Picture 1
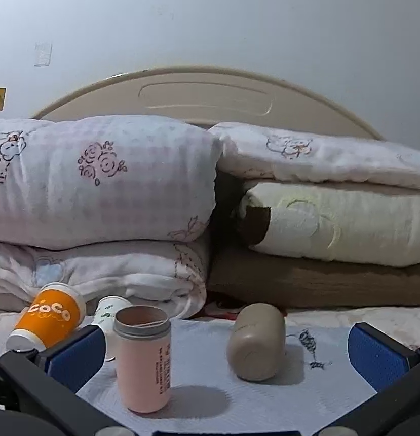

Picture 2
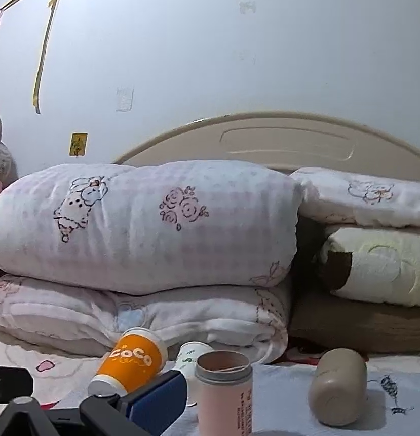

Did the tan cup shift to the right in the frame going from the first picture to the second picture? yes
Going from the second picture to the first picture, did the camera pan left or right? right
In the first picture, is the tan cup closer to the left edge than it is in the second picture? yes
